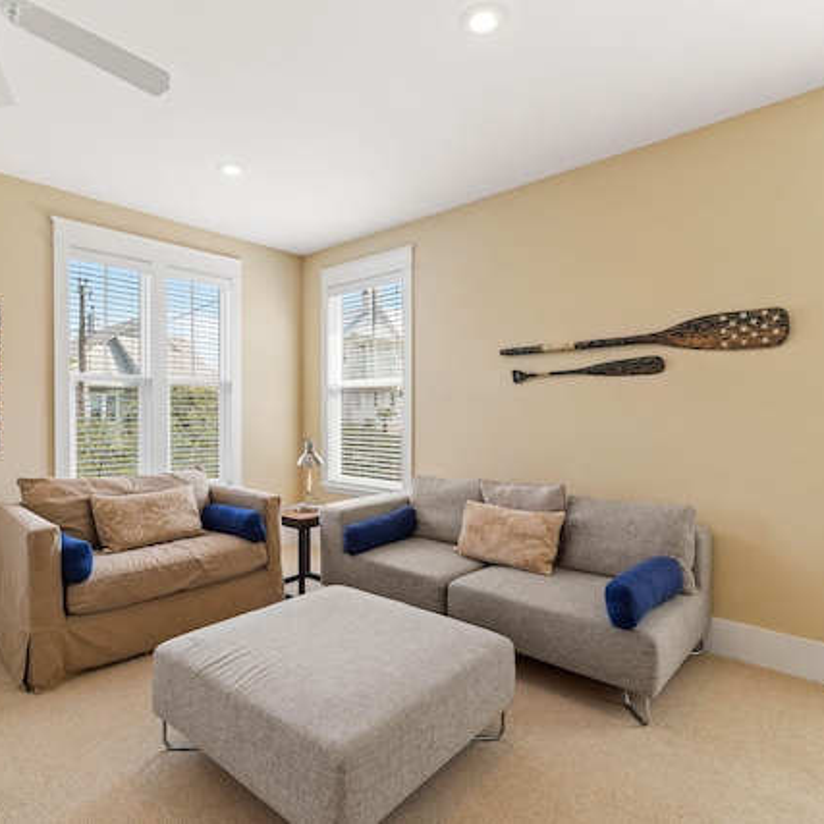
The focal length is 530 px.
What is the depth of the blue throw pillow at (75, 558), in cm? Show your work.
Opposite edges: (66, 532), (67, 585)
Real size ≈ 25.1 cm
Size in pixels = √((67 − 66)² + (585 − 532)²) = 53 px
Depth = focal length × real size ÷ size in pixels = 530 × 25.1 ÷ 53 = 251.0 cm
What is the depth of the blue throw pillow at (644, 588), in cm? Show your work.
Opposite edges: (607, 616), (679, 562)
Real size ≈ 36.3 cm
Size in pixels = √((679 − 607)² + (616 − 562)²) = 90 px
Depth = focal length × real size ÷ size in pixels = 530 × 36.3 ÷ 90 = 213.8 cm
